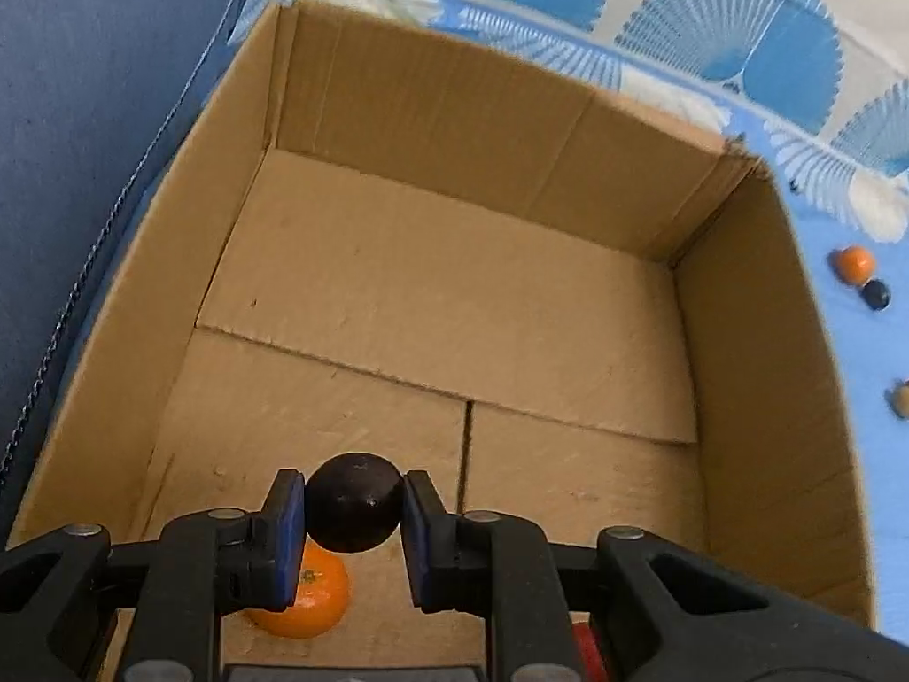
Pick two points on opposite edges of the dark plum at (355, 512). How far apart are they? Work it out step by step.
True span ≈ 2.2 cm
Edge pixels: (355, 453), (355, 554)
Span in pixels = 554 - 453 = 101 px
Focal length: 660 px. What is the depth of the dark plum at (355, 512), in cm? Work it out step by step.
Distance = focal length × true span / span in pixels = 660 × 2.2 / 101 = 14.4 cm
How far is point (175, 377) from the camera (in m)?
0.276
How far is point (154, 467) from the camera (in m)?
0.255
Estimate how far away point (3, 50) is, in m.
0.218
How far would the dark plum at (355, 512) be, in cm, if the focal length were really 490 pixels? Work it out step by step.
Distance = focal length × true span / span in pixels = 490 × 2.2 / 101 = 10.7 cm
